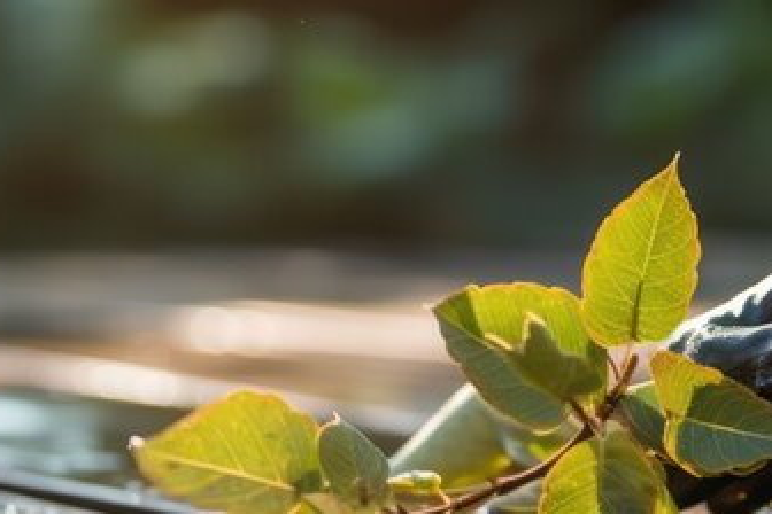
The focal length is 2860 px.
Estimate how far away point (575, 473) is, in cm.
101.5
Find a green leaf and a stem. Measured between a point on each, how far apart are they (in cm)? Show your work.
Green leaf: pixel (642, 265), depth: about 98.7 cm
Stem: pixel (527, 473), depth: about 101.9 cm
Offset across the image: about 8.3 cm
Depth offset = 101.9 - 98.7 = 3.2 cm
Distance = sqrt(offset across the image^2 + depth offset^2) = sqrt(8.3^2 + 3.2^2) = 8.9 cm
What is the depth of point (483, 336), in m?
0.987
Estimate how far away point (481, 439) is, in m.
1.122
